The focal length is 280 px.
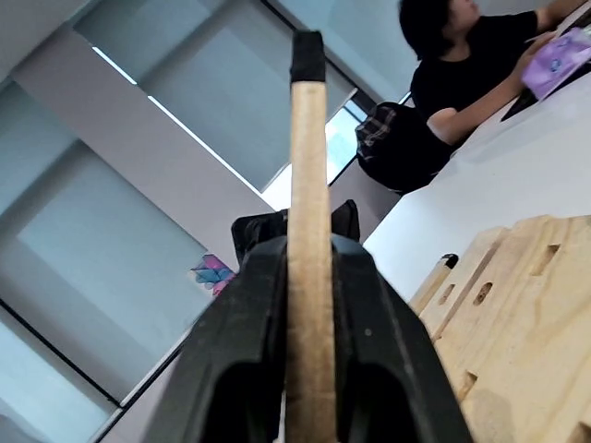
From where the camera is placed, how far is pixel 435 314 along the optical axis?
0.32m

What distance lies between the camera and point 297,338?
0.07m

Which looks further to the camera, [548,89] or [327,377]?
[548,89]

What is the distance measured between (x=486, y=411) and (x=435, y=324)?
118mm

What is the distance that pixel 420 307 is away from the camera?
14.43 inches

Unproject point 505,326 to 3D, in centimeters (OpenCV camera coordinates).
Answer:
(16.7, 7.4, 22.7)

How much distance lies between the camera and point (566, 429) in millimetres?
145

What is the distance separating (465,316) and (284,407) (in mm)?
266

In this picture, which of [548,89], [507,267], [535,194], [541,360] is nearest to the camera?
[541,360]

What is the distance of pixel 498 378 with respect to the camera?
0.655 ft

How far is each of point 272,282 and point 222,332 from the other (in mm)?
17

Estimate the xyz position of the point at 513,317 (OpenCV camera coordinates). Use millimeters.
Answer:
(174, 67, 227)

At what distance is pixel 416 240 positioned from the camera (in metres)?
0.57

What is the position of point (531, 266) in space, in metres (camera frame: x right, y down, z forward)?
(0.206, 0.028, 0.249)

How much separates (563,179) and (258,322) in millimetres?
445

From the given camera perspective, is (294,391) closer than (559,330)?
Yes

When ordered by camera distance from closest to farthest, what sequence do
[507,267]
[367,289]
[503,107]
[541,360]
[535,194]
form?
[367,289] → [541,360] → [507,267] → [535,194] → [503,107]

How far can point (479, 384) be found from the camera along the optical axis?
0.685 feet

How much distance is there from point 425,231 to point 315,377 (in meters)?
0.56

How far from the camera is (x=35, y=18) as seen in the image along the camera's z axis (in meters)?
1.50

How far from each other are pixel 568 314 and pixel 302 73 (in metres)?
0.23

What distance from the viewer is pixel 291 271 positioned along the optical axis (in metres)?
0.08

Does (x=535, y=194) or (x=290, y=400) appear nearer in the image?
(x=290, y=400)
